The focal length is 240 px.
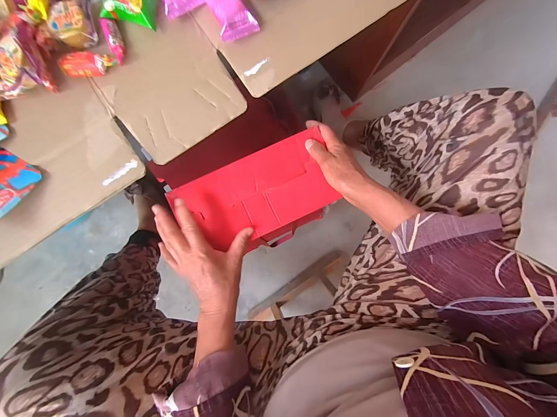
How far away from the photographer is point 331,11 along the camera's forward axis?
0.298m

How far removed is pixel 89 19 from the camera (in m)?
0.270

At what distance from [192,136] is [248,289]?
0.537 metres

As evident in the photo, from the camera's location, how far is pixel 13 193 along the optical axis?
0.266 m

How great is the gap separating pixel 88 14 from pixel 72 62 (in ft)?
0.194

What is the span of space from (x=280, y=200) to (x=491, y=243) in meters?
0.264

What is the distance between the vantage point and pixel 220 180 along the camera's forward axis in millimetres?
381

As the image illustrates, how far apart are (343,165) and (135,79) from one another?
277mm

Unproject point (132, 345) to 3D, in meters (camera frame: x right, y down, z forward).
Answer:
(-0.210, 0.197, 0.350)

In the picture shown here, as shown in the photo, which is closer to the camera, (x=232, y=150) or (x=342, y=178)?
(x=342, y=178)

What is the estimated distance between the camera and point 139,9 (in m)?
0.265

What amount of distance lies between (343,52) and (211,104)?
0.627 meters

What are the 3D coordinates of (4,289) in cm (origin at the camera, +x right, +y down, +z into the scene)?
(-88.0, 26.2, 78.0)

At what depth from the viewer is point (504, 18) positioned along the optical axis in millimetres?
815

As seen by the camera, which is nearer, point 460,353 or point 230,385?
point 460,353

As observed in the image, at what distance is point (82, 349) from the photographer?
0.324m

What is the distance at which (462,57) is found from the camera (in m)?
0.895

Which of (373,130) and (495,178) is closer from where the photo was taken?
(495,178)

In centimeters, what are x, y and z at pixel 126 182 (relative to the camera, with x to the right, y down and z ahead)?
(-17.9, -3.1, 28.5)

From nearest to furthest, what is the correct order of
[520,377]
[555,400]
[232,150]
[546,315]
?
[555,400], [520,377], [546,315], [232,150]

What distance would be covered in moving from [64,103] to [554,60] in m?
1.357

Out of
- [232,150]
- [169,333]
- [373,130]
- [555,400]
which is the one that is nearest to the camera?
[555,400]

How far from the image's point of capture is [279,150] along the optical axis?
0.384m
